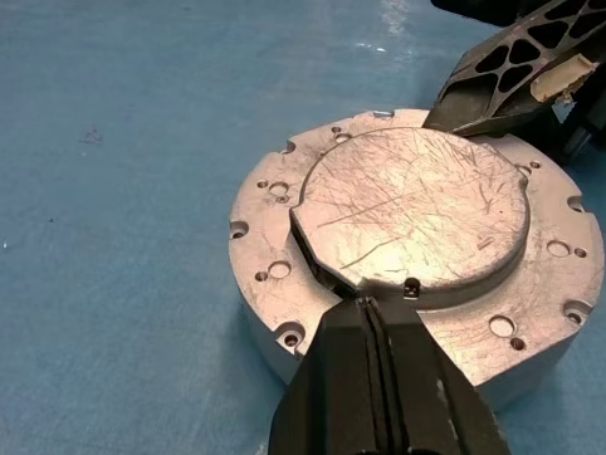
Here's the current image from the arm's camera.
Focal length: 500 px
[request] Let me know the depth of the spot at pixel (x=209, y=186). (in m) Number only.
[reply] 0.196
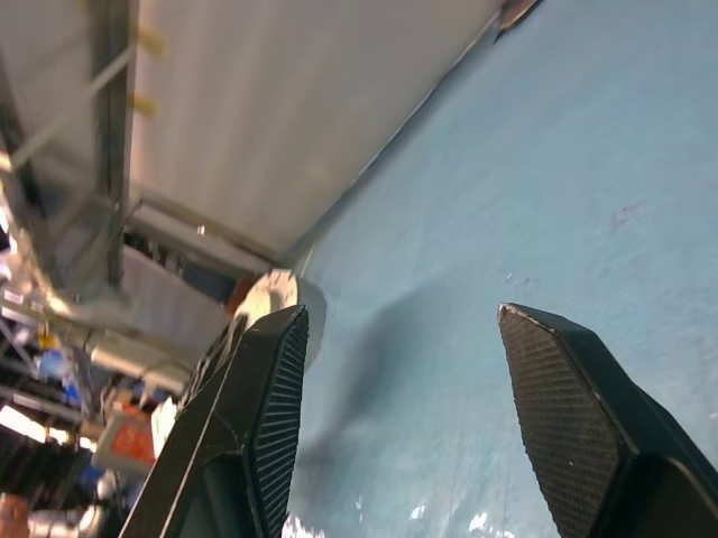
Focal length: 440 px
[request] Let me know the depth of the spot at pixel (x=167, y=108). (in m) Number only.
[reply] 0.791
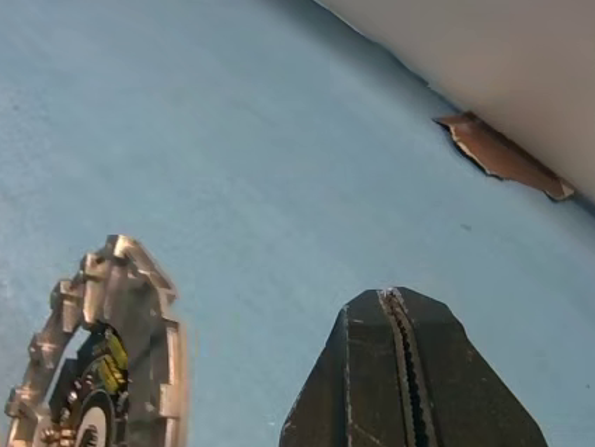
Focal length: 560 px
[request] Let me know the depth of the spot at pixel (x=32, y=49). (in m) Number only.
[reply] 0.376
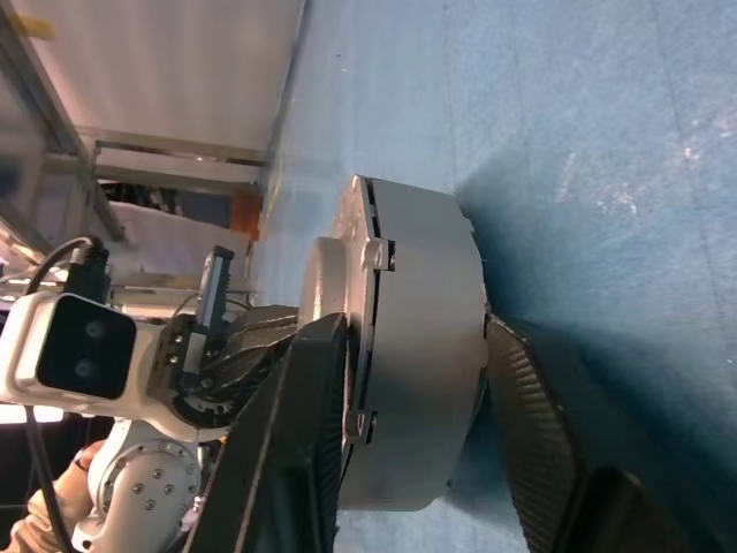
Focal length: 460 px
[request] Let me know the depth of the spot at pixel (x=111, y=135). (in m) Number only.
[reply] 0.891
